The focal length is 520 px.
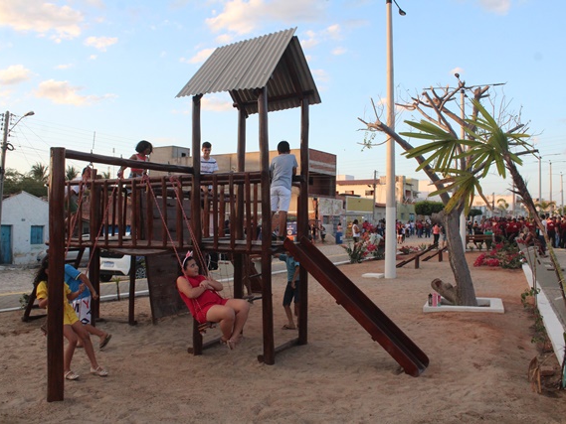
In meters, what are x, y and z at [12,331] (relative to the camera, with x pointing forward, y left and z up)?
(8.60, 4.47, -1.97)

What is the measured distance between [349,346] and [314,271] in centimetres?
163

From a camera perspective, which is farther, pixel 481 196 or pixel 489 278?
pixel 489 278

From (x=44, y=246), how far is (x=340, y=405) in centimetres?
2737

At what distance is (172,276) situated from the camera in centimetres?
986

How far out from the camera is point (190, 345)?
7883 mm

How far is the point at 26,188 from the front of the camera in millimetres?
49243

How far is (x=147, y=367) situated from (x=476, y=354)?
4.23m

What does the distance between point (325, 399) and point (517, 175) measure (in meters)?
3.12

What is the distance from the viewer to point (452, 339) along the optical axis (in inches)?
304

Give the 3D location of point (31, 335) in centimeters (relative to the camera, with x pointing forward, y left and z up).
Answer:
(836, 404, -198)

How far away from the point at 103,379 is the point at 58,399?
0.80 metres

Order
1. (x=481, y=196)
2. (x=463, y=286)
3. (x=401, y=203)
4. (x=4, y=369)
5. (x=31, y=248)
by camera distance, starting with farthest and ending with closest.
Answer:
(x=401, y=203), (x=31, y=248), (x=463, y=286), (x=4, y=369), (x=481, y=196)

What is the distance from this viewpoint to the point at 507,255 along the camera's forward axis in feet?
60.7

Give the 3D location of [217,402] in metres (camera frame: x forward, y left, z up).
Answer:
(5.33, 0.67, -1.95)

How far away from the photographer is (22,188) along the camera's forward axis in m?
48.7

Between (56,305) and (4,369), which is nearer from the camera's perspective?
(56,305)

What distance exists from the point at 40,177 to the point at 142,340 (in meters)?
56.8

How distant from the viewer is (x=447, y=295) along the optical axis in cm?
1016

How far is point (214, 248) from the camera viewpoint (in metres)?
6.97

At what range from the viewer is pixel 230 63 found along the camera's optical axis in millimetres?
7361

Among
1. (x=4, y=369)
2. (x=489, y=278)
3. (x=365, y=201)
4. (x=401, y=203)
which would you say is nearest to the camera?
(x=4, y=369)

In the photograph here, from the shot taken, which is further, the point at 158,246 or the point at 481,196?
the point at 158,246
